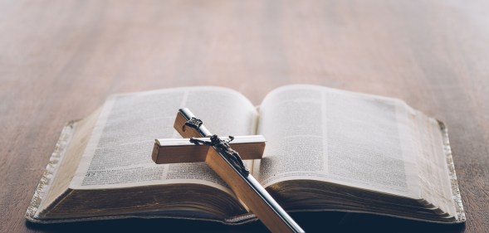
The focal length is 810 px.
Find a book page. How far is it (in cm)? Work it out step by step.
Position in the image: (150, 123)
Opposite edges: (75, 173), (250, 102)
Size in pixels = sqrt((250 - 75)^2 + (173 - 102)^2) = 189 px
Actual size ≈ 14.4 cm
Depth = focal length * actual size / size in pixels = 810 * 14.4 / 189 = 61.7 cm
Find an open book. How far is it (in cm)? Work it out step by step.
Position in the image: (291, 161)
Opposite edges: (49, 164), (451, 154)
Size in pixels = sqrt((451 - 49)^2 + (164 - 154)^2) = 402 px
Actual size ≈ 29.3 cm
Depth = focal length * actual size / size in pixels = 810 * 29.3 / 402 = 59.0 cm
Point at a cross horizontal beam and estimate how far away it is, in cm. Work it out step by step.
Position in the image: (201, 151)
Opposite edges: (153, 152), (264, 145)
Size in pixels = sqrt((264 - 153)^2 + (152 - 145)^2) = 111 px
Actual size ≈ 7.7 cm
Depth = focal length * actual size / size in pixels = 810 * 7.7 / 111 = 56.2 cm
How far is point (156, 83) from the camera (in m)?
0.731
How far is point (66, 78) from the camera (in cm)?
73.7
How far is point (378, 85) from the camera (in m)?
0.727
